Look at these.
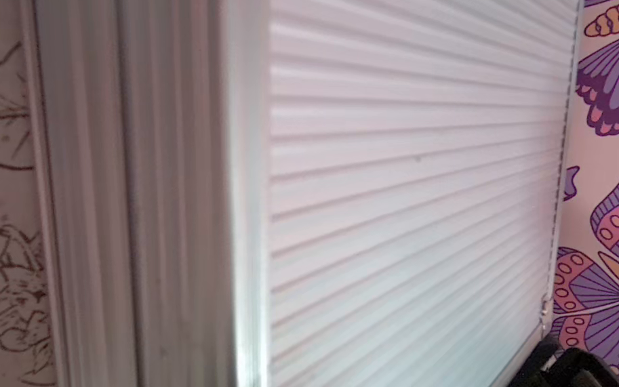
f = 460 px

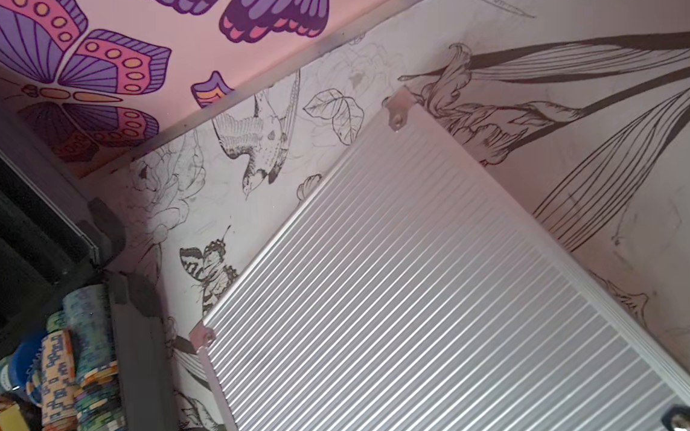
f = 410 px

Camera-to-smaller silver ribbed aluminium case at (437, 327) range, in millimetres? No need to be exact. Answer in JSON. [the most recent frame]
{"estimate_mm": 192}
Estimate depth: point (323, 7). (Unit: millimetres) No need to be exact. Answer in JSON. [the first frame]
{"estimate_mm": 65}
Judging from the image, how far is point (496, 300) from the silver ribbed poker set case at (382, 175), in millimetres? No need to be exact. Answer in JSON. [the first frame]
{"estimate_mm": 94}
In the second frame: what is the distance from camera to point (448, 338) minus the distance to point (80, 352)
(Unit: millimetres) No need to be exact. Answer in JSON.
{"estimate_mm": -153}
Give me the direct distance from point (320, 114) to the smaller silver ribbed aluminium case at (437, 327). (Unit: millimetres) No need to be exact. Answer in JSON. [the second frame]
{"estimate_mm": 212}
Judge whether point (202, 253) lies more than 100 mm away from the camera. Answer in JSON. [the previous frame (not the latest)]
{"estimate": false}
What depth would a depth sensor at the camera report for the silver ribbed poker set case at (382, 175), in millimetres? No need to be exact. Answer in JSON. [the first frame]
{"estimate_mm": 82}
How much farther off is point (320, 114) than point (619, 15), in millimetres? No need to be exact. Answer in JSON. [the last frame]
{"estimate_mm": 115}
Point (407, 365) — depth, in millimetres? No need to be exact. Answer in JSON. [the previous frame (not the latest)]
{"estimate_mm": 102}
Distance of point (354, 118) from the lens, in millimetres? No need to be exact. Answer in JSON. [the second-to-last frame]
{"estimate_mm": 74}
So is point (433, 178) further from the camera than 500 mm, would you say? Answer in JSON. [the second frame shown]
{"estimate": false}
